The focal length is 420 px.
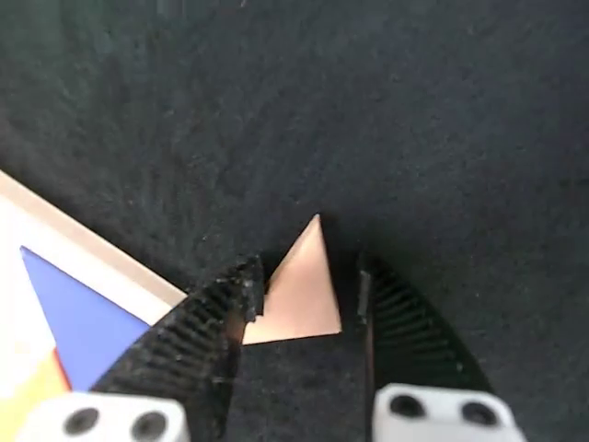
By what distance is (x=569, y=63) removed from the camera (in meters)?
0.099

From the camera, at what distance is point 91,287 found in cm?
12.2

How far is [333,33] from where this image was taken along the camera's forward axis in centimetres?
9.6

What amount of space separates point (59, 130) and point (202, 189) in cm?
3.8

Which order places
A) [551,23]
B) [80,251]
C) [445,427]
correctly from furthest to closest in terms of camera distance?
[80,251] → [551,23] → [445,427]

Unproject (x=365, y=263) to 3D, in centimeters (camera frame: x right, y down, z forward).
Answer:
(2.1, 1.4, 11.5)

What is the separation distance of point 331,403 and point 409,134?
95 mm

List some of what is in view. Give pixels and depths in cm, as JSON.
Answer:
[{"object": "pale tan triangle", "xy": [296, 295], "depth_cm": 12.2}]

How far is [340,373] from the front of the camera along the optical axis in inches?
5.48

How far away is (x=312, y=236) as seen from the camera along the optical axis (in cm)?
11.5

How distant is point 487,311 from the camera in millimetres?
129

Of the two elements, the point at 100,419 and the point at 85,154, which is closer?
the point at 100,419

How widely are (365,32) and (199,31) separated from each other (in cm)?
3.8

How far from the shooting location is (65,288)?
0.123 m

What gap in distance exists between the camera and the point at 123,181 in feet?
0.364

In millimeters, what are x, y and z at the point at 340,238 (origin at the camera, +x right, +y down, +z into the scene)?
(14, 7, 118)

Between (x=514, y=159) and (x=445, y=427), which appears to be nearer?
(x=445, y=427)
